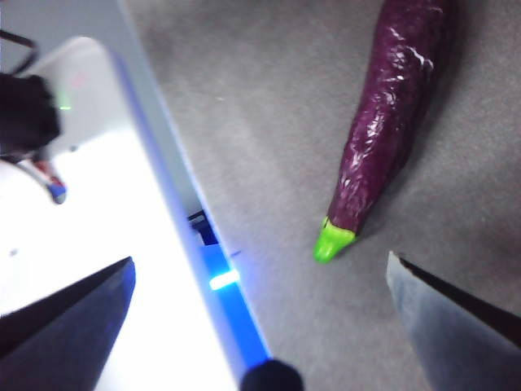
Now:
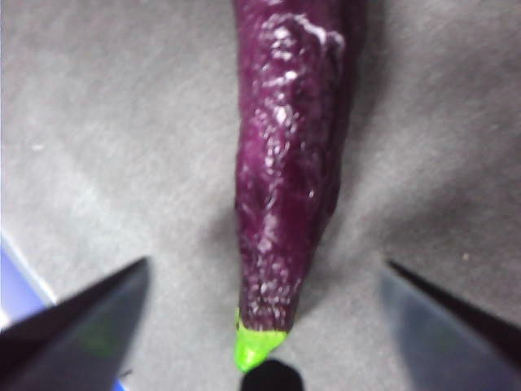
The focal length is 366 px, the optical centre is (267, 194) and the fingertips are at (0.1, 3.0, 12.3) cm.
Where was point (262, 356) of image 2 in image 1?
[334, 251]
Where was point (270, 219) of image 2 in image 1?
[366, 157]
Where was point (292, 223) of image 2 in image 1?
[378, 163]
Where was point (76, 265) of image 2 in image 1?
[223, 176]
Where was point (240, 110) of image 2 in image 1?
[364, 93]
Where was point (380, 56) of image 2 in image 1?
[453, 81]
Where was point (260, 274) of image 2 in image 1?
[349, 190]
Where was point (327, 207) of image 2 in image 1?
[399, 161]
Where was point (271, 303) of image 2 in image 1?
[351, 211]
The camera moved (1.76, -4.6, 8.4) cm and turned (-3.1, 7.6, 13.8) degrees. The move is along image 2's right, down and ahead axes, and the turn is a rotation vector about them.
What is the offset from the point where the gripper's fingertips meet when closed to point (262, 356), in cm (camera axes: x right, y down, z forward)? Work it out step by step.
Same point in image 1: (334, 251)
Lens distortion: small
With the camera's turn undone = (334, 251) rotated by (3.1, -7.6, -13.8) degrees = (294, 219)
Shift in y = 219 − 356 = -137 px
Pixels from centre = 219 − 194 = 25 px
Depth = (focal length × move down − pixels from centre × move ahead) ÷ shift = (366 × (-4.6) − 25 × 8.4) ÷ (-137) = (-1683.6 − 210) ÷ (-137) = -1893.6 ÷ (-137) = 13.8 cm
Right of the camera = (x − centre x) × depth ÷ focal length = (262 − 267) × 13.8 ÷ 366 = -0.2 cm
Down from the camera = (y − centre y) × depth ÷ focal length = (356 − 194) × 13.8 ÷ 366 = 6.1 cm
From the fingertips = (right, down, depth) − fingertips = (-0.2, 6.1, 13.8) − (0.1, 3.0, 12.3) = (-0.3, 3.1, 1.5) cm
Between the fingers? no
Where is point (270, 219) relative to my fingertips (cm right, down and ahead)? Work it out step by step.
Same point in image 1: (366, 157)
Lens distortion: small
With the camera's turn undone = (366, 157) rotated by (3.1, -7.6, -13.8) degrees = (303, 122)
Shift in y = 122 − 219 = -97 px
Pixels from centre = 122 − 194 = -72 px
Depth = (focal length × move down − pixels from centre × move ahead) ÷ shift = (366 × (-4.6) − (-72) × 8.4) ÷ (-97) = (-1683.6 − (-604.8)) ÷ (-97) = -1078.8 ÷ (-97) = 11.1 cm
Right of the camera = (x − centre x) × depth ÷ focal length = (270 − 267) × 11.1 ÷ 366 = 0.1 cm
Down from the camera = (y − centre y) × depth ÷ focal length = (219 − 194) × 11.1 ÷ 366 = 0.8 cm
From the fingertips = (right, down, depth) − fingertips = (0.1, 0.8, 11.1) − (0.1, 3.0, 12.3) = (0.0, -2.2, -1.2) cm
Between the fingers? no
